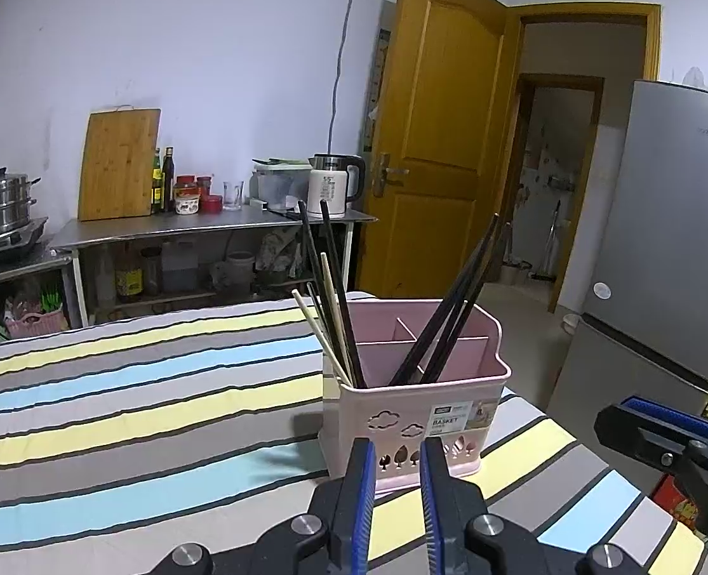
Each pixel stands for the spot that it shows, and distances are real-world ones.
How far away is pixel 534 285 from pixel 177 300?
3205 mm

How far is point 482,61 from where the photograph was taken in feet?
5.318

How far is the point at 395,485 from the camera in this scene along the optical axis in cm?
30.6

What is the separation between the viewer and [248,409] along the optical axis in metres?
0.395

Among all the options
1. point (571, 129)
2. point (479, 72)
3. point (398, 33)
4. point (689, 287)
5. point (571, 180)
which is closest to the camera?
point (689, 287)

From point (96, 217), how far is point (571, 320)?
3002 mm

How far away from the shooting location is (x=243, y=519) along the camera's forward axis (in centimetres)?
26.2

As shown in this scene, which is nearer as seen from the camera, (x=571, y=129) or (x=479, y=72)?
(x=479, y=72)

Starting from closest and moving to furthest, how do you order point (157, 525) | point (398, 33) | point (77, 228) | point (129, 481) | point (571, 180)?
point (157, 525), point (129, 481), point (77, 228), point (398, 33), point (571, 180)

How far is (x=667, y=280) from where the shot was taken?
2.638 ft

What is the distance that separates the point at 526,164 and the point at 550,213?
2.232 feet

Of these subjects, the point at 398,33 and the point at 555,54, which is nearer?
the point at 398,33

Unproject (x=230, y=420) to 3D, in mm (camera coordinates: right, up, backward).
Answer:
(-132, -133, -374)

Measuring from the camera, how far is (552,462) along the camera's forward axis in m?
0.336

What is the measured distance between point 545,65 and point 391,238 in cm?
237.6

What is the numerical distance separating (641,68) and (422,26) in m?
1.849

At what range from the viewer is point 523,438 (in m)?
0.373

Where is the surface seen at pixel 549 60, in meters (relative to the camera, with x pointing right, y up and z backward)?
(1.526, 1.987, -2.570)

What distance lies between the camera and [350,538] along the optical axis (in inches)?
2.73

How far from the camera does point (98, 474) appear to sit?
0.906ft

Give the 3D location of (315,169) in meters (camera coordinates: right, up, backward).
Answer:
(-0.147, 0.438, -1.401)

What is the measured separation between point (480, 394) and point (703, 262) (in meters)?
0.906

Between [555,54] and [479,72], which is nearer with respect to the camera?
[479,72]
